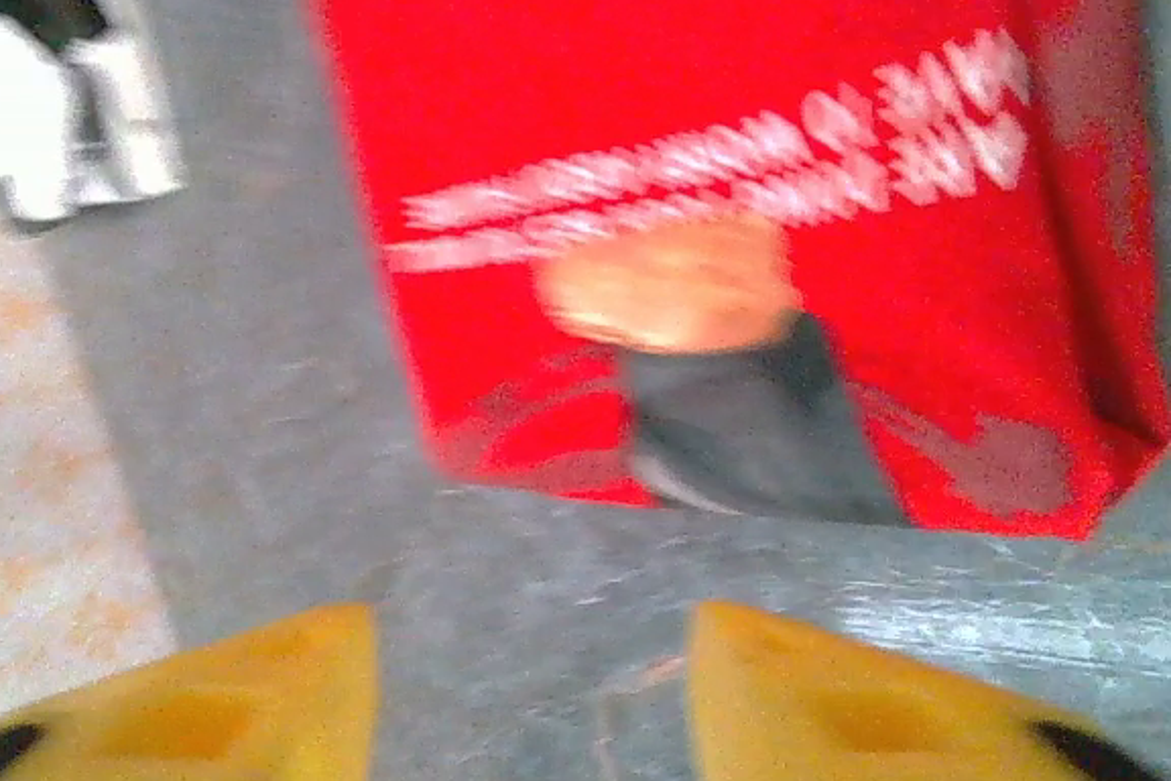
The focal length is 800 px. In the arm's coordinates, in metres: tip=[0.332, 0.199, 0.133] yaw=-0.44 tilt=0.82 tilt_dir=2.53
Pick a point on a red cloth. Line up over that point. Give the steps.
Red cloth: at (527, 15)
Going straight down, the gripper lands at: (876, 417)
Error right in the image ≈ -0.101 m
Error up in the image ≈ 0.076 m
Image right, in the arm's axes = (cos(yaw), sin(yaw)) = (cos(-0.44), sin(-0.44)) = (0.905, -0.426)
Image up, in the arm's axes = (-sin(yaw), cos(yaw)) = (0.426, 0.905)
Move = error right · image right + error up · image up = -0.101 · (0.905, -0.426) + 0.076 · (0.426, 0.905) = (-0.059, 0.112) m
New position = tip + move = (0.332, 0.199) + (-0.059, 0.112) = (0.273, 0.311) m
Length of the move = √((-0.059)² + 0.112²) = 0.127 m
Lined up before the move (within 0.02 m)? 0.127 ≥ 0.02, so no
